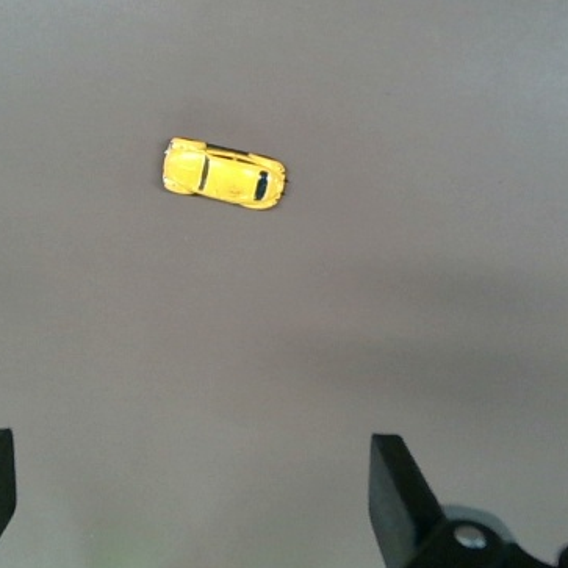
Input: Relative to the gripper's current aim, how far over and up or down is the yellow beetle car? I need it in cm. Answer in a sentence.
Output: Lining up the fingers on the yellow beetle car means moving them 0.6 cm to the right and 6.1 cm up.
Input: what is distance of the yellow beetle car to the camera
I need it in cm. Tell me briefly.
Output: The yellow beetle car sits 51.1 cm from the camera.
